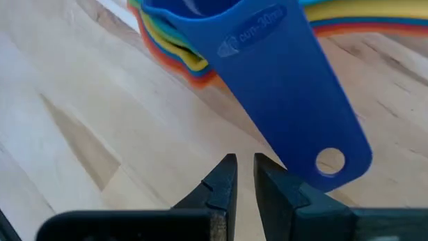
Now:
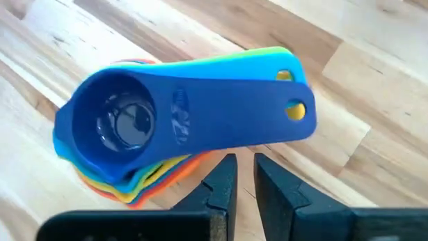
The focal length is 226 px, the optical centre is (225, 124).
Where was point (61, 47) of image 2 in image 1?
out of view
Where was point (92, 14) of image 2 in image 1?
out of view
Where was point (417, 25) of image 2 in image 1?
out of view
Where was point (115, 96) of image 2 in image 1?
out of view
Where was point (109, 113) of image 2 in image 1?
out of view
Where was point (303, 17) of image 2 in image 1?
out of view
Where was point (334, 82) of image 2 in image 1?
out of view
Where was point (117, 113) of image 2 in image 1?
out of view
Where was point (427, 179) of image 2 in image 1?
out of view
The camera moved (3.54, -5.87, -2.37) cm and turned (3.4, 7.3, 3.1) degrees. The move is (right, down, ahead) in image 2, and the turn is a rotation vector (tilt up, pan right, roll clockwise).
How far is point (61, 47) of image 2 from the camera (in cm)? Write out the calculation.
Same point in image 1: out of view, so can't triangulate
Depth ≈ 21.3 cm
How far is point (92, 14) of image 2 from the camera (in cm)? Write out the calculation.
Same point in image 1: out of view, so can't triangulate
Depth ≈ 21.0 cm
